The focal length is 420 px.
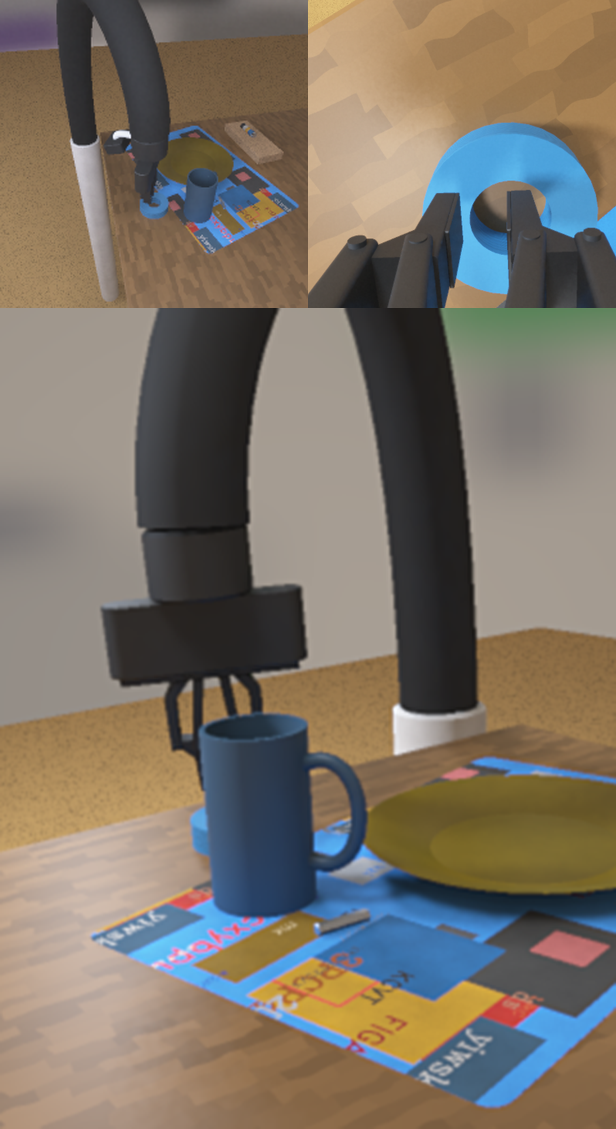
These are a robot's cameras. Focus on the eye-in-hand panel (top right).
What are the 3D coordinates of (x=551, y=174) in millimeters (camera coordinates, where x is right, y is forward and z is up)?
(34, 156, -8)

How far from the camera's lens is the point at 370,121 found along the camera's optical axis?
17.6cm

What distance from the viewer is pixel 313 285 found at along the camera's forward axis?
200 mm

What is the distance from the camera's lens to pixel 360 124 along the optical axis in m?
0.176

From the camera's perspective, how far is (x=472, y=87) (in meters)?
0.168

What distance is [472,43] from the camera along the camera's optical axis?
0.163 metres

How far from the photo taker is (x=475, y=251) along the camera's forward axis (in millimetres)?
168

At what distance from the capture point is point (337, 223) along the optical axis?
0.190m

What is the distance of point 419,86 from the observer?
0.557 ft

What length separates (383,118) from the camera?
0.573ft
